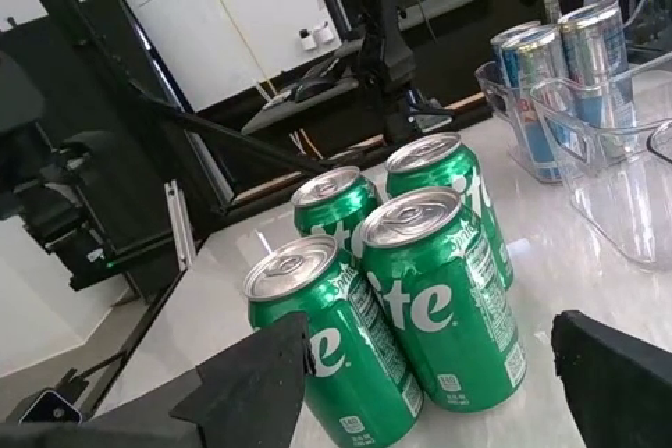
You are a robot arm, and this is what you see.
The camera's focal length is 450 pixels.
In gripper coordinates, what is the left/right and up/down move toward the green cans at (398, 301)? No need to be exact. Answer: 1 cm to the left, then 4 cm down.
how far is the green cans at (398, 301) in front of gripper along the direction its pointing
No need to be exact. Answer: Roughly 10 cm.
